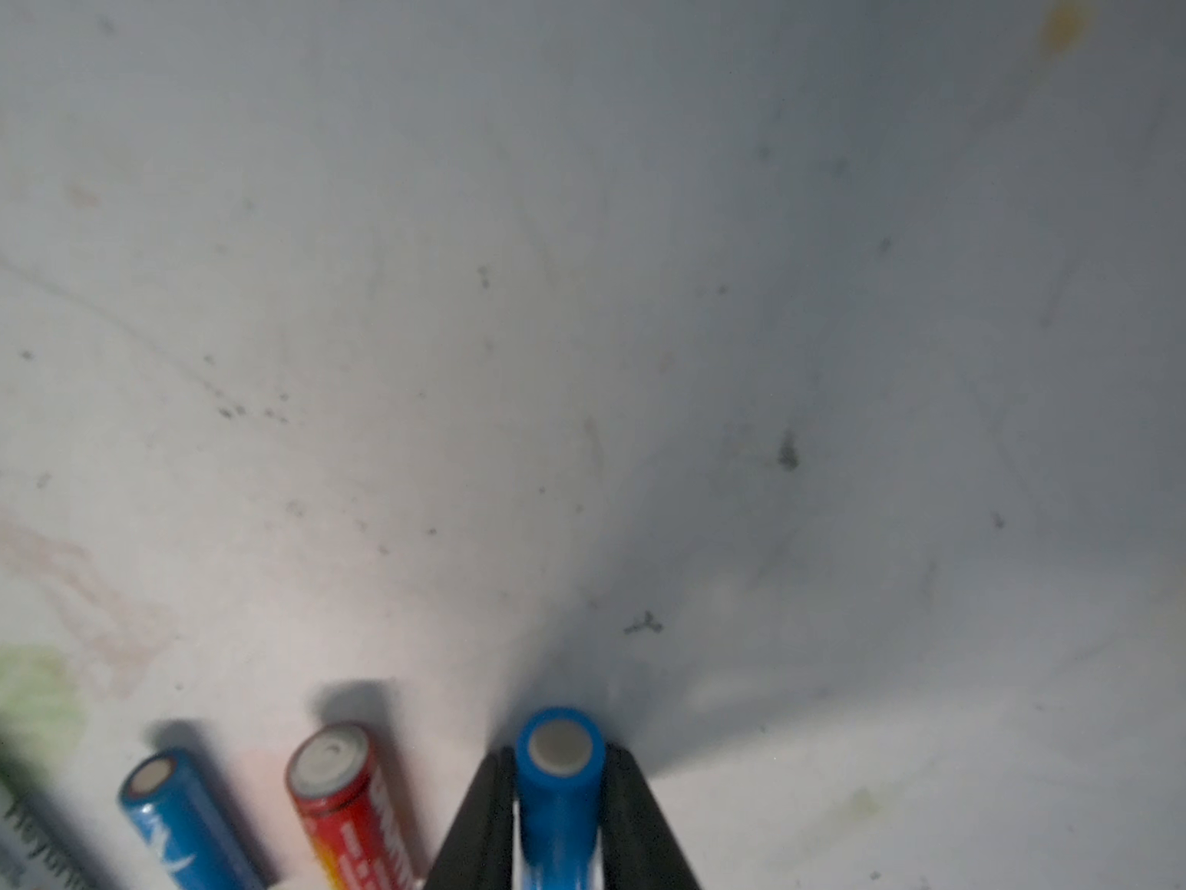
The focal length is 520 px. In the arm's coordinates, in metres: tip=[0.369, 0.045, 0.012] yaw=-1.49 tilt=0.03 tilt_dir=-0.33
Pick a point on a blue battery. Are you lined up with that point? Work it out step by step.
Blue battery: at (558, 805)
Going straight down, the gripper lands at: (543, 768)
Gap right in the image ≈ 0.002 m
Gap up in the image ≈ 0.010 m (measured parallel to the ground, though from here the point appears below the landing spot)
Image right, in the arm's axes = (cos(yaw), sin(yaw)) = (cos(-1.49), sin(-1.49)) = (0.081, -0.997)
Image up, in the arm's axes = (-sin(yaw), cos(yaw)) = (0.997, 0.081)
Move = gap right × image right + gap up × image up = 0.002 × (0.081, -0.997) + 0.010 × (0.997, 0.081) = (0.010, -0.001) m
Goal = tip + move = (0.369, 0.045) + (0.010, -0.001) = (0.379, 0.044) m
Distance to move = √(0.010² + (-0.001)²) = 0.010 m
Lined up (within 0.02 m)? 0.010 < 0.02, so yes
